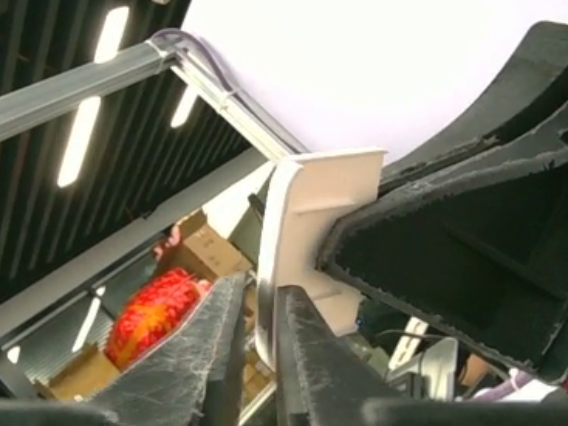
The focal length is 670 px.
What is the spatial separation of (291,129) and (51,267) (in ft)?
10.867

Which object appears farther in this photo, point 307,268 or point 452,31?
point 452,31

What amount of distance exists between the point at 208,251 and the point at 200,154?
2.293 feet

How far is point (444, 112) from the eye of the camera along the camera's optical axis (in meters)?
0.698

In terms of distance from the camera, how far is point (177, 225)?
4030mm

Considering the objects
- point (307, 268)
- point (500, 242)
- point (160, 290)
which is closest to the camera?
point (307, 268)

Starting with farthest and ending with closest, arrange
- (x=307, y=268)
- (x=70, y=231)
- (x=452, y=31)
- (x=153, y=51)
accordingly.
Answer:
1. (x=70, y=231)
2. (x=153, y=51)
3. (x=452, y=31)
4. (x=307, y=268)

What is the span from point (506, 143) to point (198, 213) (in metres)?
3.928

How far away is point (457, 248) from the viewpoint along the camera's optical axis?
0.576 feet

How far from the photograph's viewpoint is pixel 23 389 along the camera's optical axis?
3479 millimetres

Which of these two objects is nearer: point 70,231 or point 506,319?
point 506,319

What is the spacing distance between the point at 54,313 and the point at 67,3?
1988mm

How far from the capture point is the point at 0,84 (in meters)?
2.356

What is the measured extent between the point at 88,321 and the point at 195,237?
782 millimetres

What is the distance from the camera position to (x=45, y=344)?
11.969 feet

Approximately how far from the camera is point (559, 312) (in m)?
0.186

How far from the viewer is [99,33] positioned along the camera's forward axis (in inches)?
102.49

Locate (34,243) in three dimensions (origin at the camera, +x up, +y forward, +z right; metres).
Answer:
(-0.163, 3.480, -1.311)

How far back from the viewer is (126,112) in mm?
3314

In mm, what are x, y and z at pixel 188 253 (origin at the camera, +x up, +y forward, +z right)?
(-237, 3927, -568)

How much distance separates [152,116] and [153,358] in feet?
11.652

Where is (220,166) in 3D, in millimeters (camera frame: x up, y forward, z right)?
(302, 4373, -419)

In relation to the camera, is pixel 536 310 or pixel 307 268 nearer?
pixel 307 268
